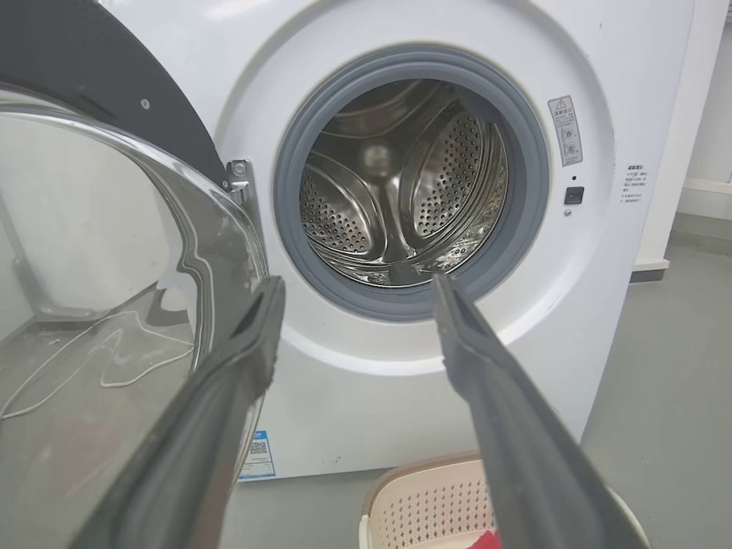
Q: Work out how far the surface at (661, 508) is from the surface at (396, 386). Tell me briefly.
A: 0.482m or so.
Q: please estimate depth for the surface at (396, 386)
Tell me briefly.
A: Looks like 0.566m.
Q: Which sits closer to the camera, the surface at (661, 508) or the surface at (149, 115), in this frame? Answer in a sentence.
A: The surface at (149, 115) is nearer.
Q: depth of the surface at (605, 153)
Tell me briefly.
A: Approximately 0.444m.
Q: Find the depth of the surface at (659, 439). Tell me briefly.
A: 0.696m from the camera.
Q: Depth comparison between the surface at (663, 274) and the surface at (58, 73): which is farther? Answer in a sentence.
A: It's the surface at (663, 274).
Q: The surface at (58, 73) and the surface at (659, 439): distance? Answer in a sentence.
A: They're about 0.994m apart.
